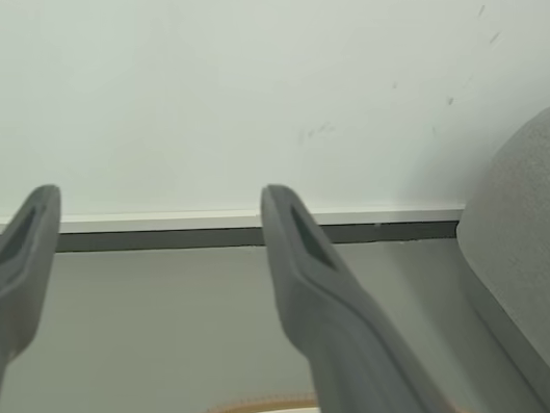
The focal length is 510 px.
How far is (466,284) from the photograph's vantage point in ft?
2.535

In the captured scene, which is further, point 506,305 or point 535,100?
point 535,100

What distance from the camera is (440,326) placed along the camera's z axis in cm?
77.4

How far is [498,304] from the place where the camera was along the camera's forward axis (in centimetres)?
69.1

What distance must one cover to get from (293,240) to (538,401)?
2.326 feet

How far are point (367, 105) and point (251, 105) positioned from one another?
0.165m

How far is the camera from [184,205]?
0.752 m

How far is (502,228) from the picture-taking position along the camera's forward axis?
2.188 ft

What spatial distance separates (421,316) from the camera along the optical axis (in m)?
0.784

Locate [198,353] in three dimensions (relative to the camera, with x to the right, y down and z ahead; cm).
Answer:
(-9.9, 19.2, 66.0)

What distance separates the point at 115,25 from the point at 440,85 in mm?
450

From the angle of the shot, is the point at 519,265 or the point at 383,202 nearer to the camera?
the point at 519,265

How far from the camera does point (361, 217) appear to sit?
840 millimetres

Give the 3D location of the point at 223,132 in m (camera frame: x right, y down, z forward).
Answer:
(-0.070, -0.103, 0.696)

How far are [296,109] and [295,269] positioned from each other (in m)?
0.628

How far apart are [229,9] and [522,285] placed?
465 millimetres

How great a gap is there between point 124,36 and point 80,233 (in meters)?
0.310

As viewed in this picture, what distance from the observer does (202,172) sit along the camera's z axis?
2.385ft

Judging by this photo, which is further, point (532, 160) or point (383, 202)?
point (383, 202)

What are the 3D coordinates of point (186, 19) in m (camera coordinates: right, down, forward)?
(-0.103, -0.226, 0.590)

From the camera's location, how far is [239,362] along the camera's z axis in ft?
2.181
